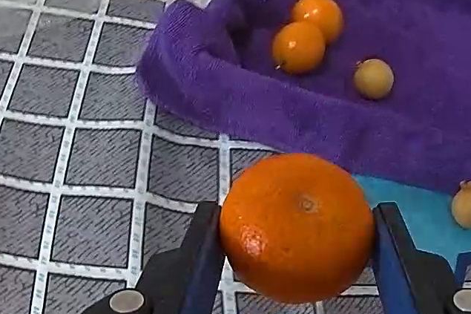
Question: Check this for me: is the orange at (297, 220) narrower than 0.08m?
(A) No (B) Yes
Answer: B

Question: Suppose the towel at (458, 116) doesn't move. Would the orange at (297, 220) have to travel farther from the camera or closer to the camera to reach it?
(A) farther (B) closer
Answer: A

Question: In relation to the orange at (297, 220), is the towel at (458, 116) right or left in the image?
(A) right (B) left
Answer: A

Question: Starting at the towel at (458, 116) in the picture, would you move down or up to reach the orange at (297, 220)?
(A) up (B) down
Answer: B

